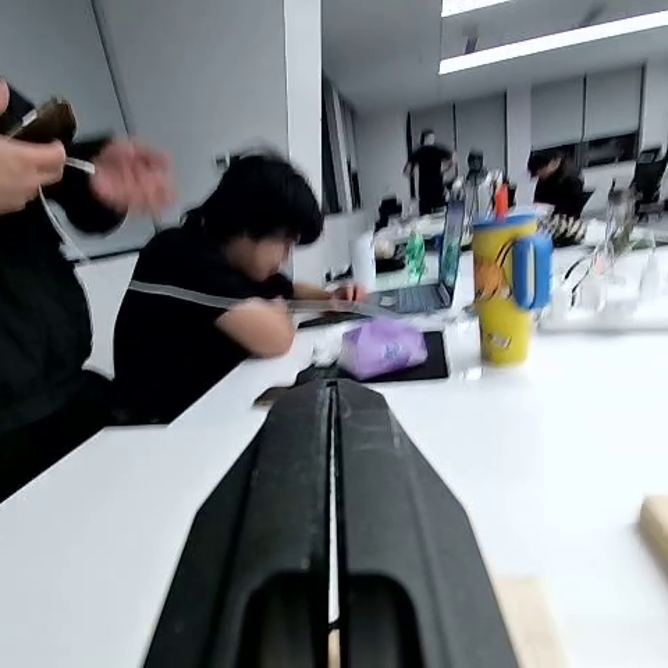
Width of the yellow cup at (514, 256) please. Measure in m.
0.097

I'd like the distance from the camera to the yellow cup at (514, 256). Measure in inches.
21.7

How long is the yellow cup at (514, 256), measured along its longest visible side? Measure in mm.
204

